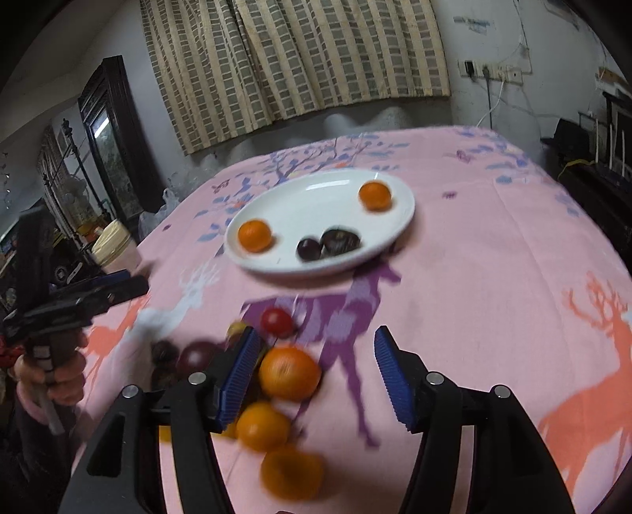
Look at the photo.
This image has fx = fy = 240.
Question: Need depth of the cream lid @ x=115, y=244 from the camera.
Answer: approx. 310mm

Question: What's the camera depth reading for the white plate @ x=312, y=197?
Answer: approx. 393mm

Question: Compared with the red tomato @ x=277, y=320, is the surface at x=369, y=395 farther from the camera? Return a boolean.
Answer: false

Question: Between the surface at x=373, y=216 and the white plate @ x=312, y=197, how far is it?
Answer: approx. 125mm

